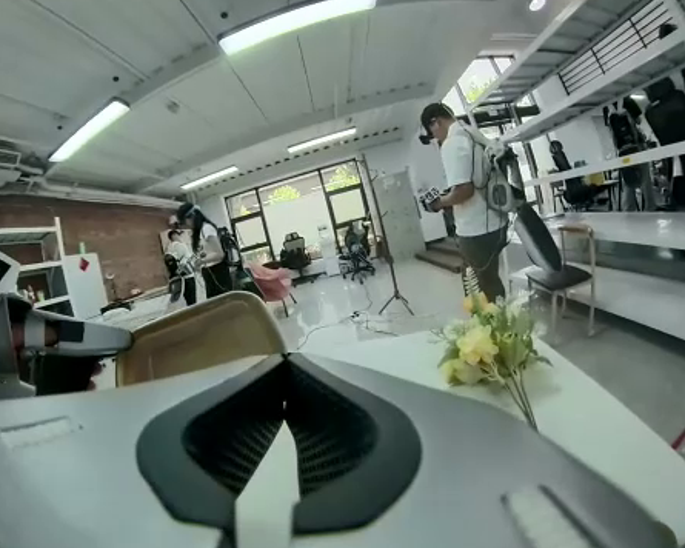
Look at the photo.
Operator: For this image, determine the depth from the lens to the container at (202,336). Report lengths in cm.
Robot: 22.4cm
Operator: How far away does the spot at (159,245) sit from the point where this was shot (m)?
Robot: 3.615m
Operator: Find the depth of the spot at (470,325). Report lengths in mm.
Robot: 336mm
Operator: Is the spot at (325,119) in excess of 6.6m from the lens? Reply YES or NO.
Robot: NO
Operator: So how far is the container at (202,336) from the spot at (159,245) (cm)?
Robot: 482.4cm
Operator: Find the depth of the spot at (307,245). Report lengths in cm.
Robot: 440.9cm
